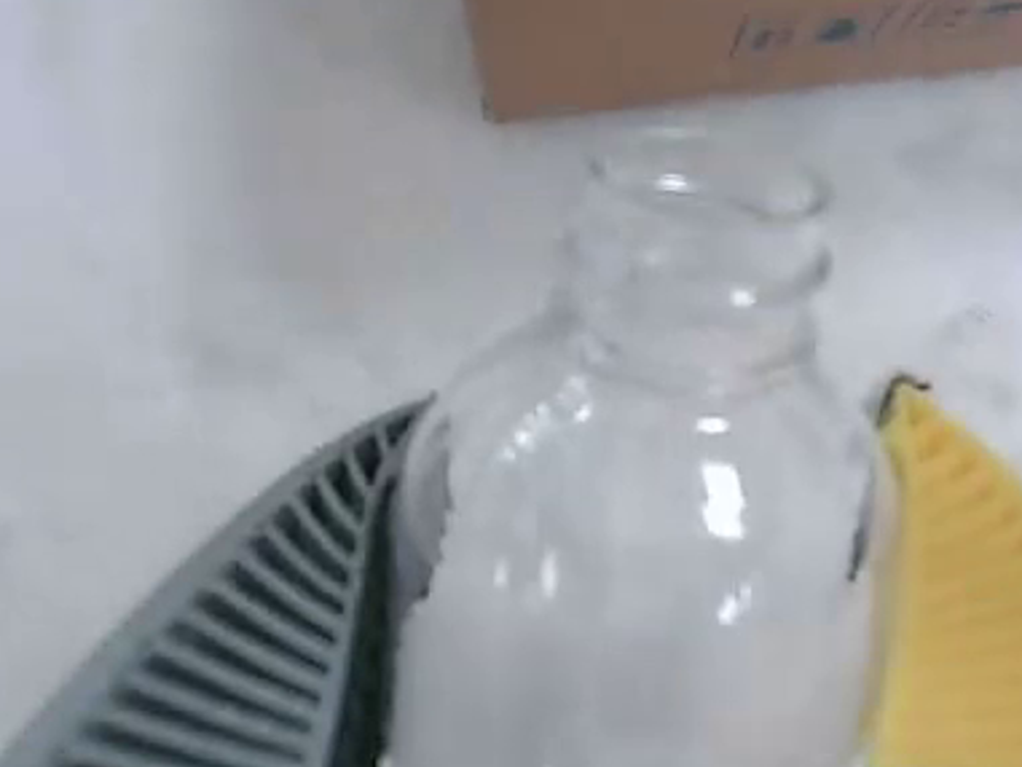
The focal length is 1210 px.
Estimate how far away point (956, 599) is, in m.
0.100
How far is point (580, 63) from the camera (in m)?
0.162
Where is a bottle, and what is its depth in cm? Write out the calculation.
Pixel: (637, 494)
Edge pixels: (396, 501), (870, 519)
Apparent span = √((870 - 396)² + (519 - 501)²) = 474 px
Physical span ≈ 4.4 cm
Distance = focal length × physical span / apparent span = 1210 × 4.4 / 474 = 11.2 cm
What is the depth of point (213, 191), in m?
0.180
